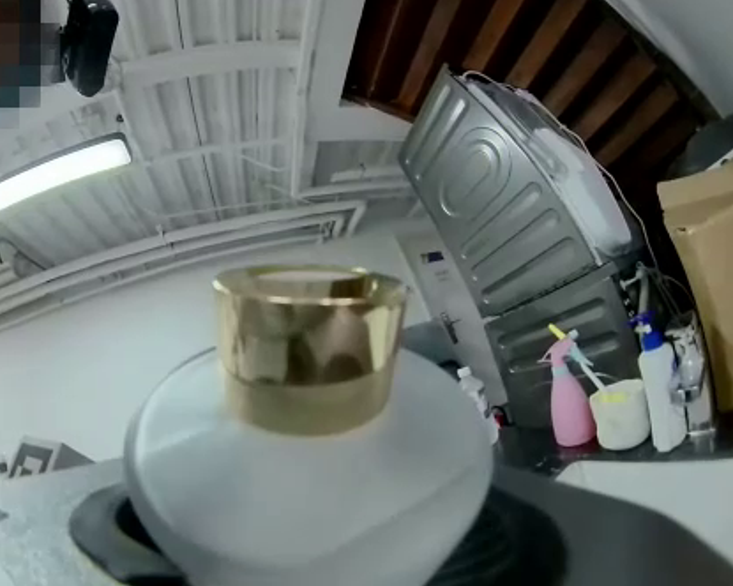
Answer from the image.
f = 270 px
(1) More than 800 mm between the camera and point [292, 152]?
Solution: Yes.
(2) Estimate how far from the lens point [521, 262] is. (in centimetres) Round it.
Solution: I'd estimate 86 cm.
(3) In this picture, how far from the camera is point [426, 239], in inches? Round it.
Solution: 129 in from the camera.
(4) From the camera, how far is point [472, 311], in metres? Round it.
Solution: It's 3.01 m away.
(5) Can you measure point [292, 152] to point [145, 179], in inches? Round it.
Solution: Estimated: 46 in.
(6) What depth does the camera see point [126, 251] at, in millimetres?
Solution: 1623 mm from the camera.
